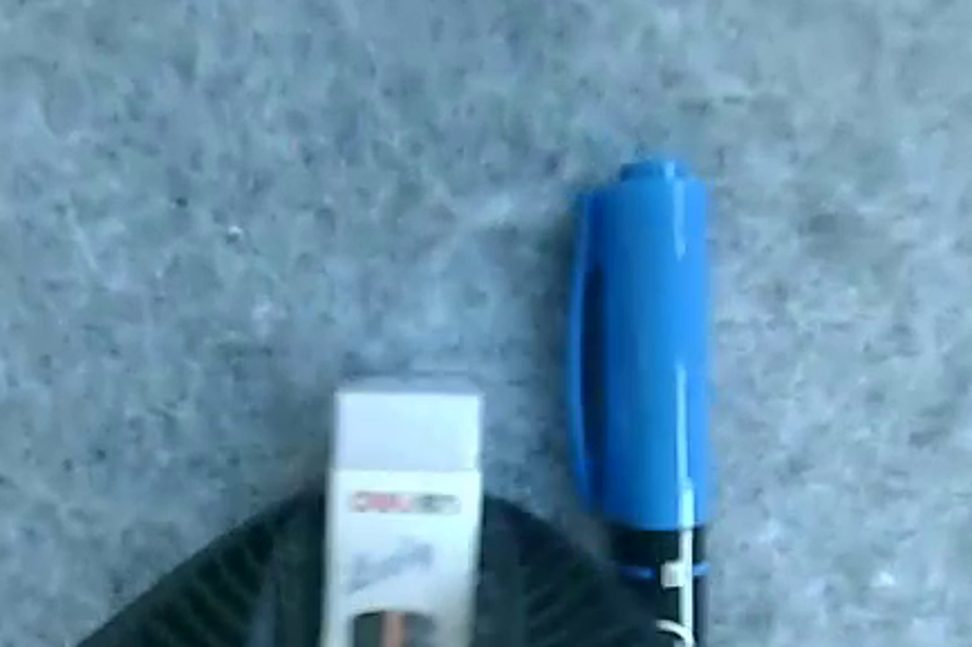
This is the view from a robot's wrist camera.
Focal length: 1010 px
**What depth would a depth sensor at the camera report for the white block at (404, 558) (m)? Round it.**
Approx. 0.11 m

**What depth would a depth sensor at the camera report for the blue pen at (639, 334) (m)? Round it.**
Approx. 0.11 m

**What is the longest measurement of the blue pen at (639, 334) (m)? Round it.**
Approx. 0.05 m

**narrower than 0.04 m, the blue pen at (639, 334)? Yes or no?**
Yes

